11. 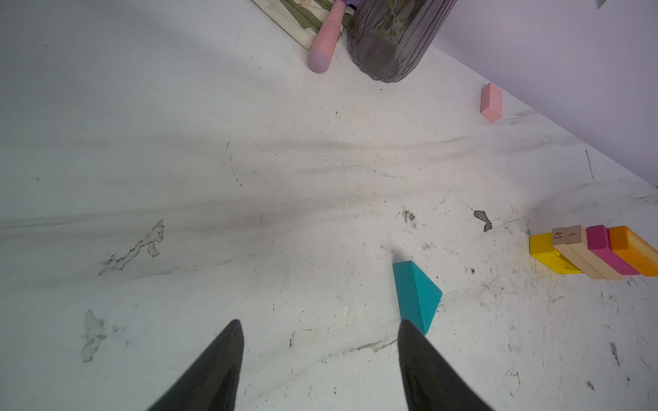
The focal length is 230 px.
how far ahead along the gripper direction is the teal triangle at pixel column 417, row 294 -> 87 mm
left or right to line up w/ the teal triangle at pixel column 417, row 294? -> Right
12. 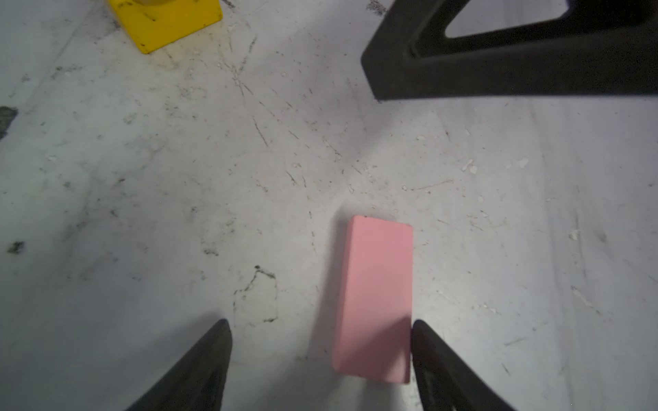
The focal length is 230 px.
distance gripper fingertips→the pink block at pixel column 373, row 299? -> 26 mm
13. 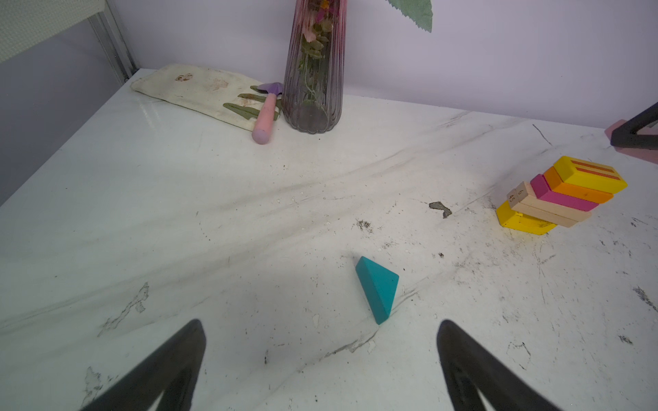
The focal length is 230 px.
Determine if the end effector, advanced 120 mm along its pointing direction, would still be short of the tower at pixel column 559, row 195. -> Yes
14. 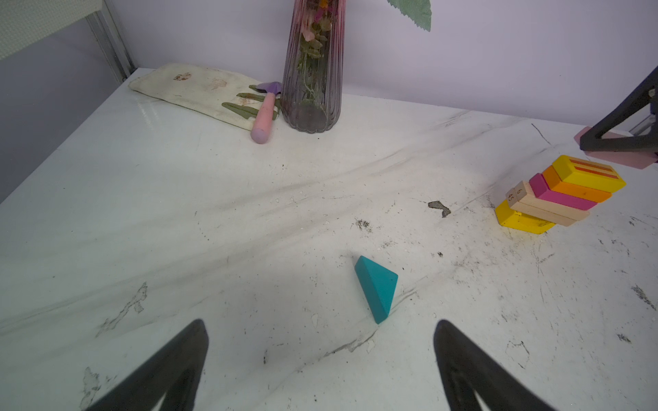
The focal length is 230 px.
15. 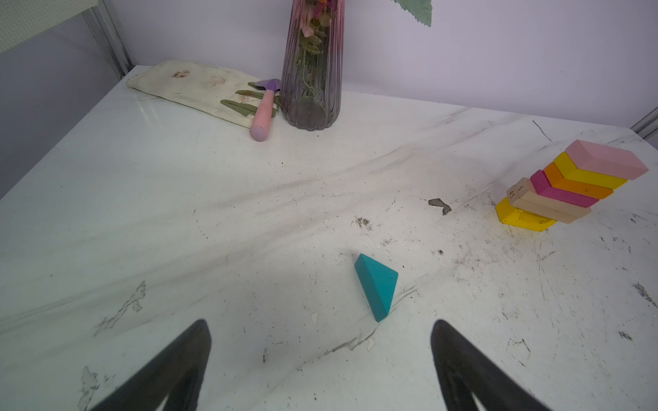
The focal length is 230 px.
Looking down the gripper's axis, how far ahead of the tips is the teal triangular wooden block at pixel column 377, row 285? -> 100 mm
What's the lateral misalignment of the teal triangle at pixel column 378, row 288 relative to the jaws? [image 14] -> Right: 53 mm
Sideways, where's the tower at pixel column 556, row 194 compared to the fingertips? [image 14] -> Right: 275 mm
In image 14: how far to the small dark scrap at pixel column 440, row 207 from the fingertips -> 294 mm
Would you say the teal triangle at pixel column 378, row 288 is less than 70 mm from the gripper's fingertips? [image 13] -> No
